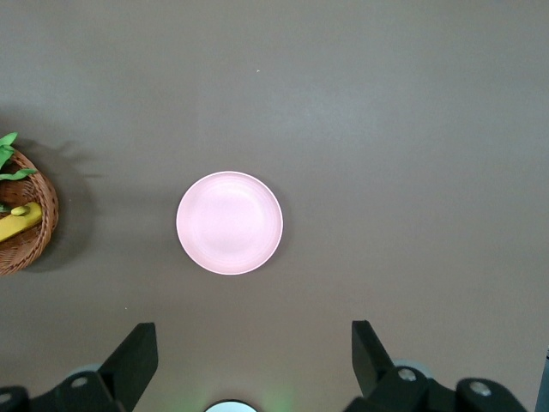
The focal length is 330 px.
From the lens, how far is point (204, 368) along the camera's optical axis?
0.693 m

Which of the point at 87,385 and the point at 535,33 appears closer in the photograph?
the point at 87,385

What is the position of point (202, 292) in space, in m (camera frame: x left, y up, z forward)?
(0.149, -0.170, 0.665)

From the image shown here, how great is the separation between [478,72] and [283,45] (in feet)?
1.201

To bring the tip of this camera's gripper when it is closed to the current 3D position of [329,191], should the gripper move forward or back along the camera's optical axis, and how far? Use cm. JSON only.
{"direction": "forward", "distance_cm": 47.7}

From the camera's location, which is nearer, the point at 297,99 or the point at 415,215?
the point at 297,99

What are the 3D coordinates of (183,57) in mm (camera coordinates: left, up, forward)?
(167, 269, 591)

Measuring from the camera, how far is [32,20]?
0.572m

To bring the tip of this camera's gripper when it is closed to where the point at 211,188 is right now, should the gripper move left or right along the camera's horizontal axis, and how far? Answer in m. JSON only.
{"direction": "left", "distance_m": 0.110}

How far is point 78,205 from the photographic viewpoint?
628 mm

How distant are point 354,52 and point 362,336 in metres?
0.584

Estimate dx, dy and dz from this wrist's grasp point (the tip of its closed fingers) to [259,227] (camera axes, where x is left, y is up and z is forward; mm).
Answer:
(22, 20, 476)

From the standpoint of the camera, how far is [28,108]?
1.951 feet

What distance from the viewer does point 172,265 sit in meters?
0.654

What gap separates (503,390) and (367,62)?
0.608 m

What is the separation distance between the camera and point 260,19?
585 millimetres

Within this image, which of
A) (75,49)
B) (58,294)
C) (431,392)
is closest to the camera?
(431,392)

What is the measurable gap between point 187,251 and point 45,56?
16.85 inches

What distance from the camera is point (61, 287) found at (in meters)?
0.654

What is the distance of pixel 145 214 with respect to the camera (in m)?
0.635

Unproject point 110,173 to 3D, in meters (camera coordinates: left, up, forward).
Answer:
(0.312, 0.063, 0.620)

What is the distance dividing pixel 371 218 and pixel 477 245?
23.0cm

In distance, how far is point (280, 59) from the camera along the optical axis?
1.960 feet

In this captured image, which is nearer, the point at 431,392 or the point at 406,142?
the point at 431,392

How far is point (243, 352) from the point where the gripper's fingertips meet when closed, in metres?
0.582

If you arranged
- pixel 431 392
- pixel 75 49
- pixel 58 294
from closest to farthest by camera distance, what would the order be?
pixel 431 392, pixel 75 49, pixel 58 294

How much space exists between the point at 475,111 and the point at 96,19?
71.0cm
